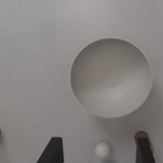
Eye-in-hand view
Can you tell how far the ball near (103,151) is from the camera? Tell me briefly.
40.6 cm, roughly.
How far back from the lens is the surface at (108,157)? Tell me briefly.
I'd estimate 45.3 cm.
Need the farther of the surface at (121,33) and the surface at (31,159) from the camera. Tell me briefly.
It would be the surface at (31,159).
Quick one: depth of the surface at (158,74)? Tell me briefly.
The surface at (158,74) sits about 36.9 cm away.
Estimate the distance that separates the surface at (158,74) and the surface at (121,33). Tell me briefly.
Straight line: 14.0 cm.
